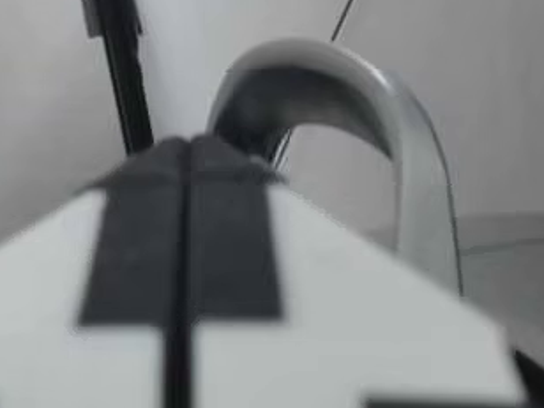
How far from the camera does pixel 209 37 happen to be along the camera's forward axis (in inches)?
27.90

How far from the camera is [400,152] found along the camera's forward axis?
22.8 centimetres

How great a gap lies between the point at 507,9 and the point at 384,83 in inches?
9.59

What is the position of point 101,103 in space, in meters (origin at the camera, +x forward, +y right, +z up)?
(0.874, -0.133, 0.079)

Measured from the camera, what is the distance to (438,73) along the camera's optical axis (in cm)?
51.5

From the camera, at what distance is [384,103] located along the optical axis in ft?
0.77

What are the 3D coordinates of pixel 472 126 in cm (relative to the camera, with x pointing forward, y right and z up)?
(50.3, 8.8, 3.4)

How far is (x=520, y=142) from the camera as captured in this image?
479mm

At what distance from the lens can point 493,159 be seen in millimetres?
497

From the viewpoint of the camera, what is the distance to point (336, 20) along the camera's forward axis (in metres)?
0.58

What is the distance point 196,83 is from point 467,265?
1.390 feet

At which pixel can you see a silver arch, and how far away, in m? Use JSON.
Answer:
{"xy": [336, 87], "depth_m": 0.254}

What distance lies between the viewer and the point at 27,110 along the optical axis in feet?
2.88
